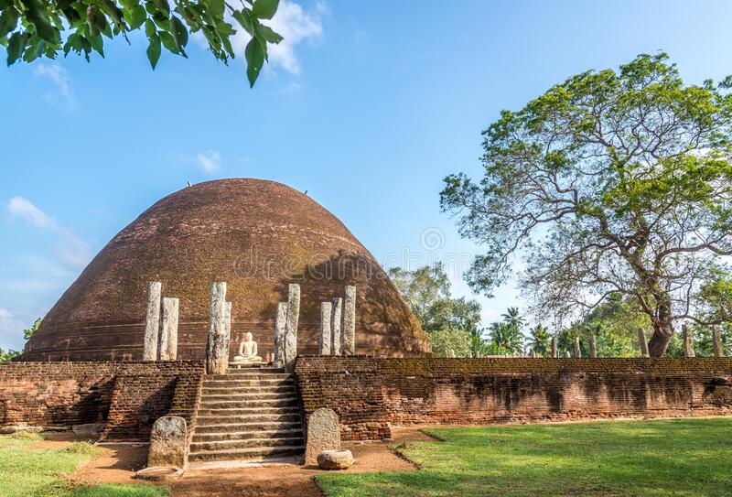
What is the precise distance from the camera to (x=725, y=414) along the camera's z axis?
1132 centimetres

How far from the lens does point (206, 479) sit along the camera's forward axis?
5.80m

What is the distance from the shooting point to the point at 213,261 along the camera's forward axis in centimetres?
1645

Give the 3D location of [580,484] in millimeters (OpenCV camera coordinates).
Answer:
(2031, 2235, 4922)

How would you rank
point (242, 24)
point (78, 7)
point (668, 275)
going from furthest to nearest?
point (668, 275), point (78, 7), point (242, 24)

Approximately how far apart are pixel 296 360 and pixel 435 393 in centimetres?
290

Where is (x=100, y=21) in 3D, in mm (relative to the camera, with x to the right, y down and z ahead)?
(-1085, -927, 2123)

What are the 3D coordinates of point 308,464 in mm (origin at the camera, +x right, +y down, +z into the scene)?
(-728, 2748, 6617)

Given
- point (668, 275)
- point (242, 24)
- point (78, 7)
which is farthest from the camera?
point (668, 275)

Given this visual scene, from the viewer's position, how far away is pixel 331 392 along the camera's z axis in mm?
8469

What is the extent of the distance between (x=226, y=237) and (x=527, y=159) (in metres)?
9.79

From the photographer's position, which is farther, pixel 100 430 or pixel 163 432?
pixel 100 430

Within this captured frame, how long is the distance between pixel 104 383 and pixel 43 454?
268 centimetres

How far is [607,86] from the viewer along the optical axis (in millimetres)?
14445

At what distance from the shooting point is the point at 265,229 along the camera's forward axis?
17.6 meters

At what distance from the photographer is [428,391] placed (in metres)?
10.3

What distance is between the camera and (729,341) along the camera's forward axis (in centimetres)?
3017

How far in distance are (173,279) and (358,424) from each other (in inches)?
385

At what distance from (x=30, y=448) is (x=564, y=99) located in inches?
577

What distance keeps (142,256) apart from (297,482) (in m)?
13.1

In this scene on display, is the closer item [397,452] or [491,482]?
[491,482]

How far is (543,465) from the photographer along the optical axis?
5.90m

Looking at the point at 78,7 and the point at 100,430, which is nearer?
the point at 78,7
